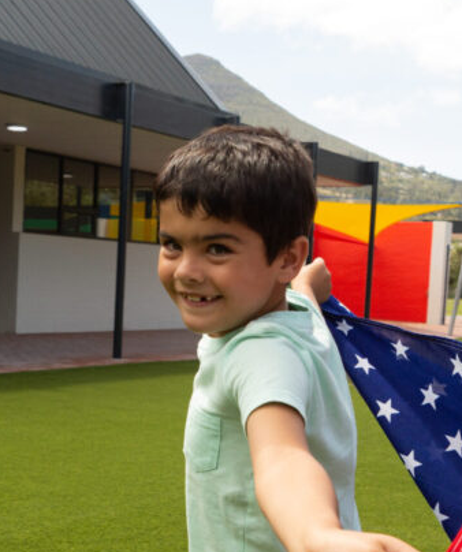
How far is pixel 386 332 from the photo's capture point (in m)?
2.61

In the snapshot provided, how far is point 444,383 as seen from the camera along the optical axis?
2479 millimetres

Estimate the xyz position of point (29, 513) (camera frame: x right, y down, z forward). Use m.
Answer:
(-1.07, 1.25, 5.15)

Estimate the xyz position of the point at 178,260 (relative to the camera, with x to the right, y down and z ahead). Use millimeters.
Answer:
(-91, -26, 1721)

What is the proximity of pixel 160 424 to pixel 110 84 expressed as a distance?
6020mm

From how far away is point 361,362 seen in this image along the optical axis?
2.56 meters

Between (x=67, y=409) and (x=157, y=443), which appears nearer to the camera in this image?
(x=157, y=443)

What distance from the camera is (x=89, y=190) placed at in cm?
1887

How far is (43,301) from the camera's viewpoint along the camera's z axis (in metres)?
17.6

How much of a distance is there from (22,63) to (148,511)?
24.5 ft

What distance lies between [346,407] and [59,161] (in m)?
16.9

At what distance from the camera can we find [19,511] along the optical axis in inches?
203

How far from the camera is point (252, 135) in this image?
180 cm

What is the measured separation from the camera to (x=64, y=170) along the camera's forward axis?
18.3m

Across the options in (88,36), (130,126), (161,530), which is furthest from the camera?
(88,36)

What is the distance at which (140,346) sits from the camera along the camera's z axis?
628 inches

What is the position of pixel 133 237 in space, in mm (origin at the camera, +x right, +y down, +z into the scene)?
(-1923, -759, 19692)

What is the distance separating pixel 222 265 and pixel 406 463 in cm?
96

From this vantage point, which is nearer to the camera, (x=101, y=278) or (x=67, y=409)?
(x=67, y=409)

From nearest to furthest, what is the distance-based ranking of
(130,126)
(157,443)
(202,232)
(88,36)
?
(202,232) < (157,443) < (130,126) < (88,36)

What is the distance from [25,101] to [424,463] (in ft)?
36.9

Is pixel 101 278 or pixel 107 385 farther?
pixel 101 278

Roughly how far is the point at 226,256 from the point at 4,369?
10080 millimetres
